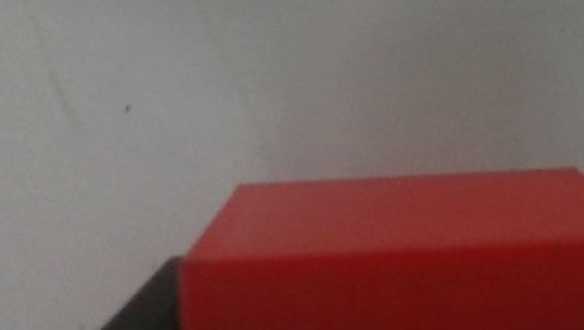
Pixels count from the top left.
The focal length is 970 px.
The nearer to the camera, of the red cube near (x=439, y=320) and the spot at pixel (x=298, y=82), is the red cube near (x=439, y=320).
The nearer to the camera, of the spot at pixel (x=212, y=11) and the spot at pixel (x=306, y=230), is the spot at pixel (x=306, y=230).
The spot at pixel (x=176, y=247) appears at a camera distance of 16.1 cm.
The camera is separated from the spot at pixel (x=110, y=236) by 16.1 cm.
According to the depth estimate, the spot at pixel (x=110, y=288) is 16.2 cm from the camera.
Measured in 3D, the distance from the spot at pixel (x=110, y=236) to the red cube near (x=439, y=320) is 7.6 cm.
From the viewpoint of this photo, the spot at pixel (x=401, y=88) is 15.8 cm away.
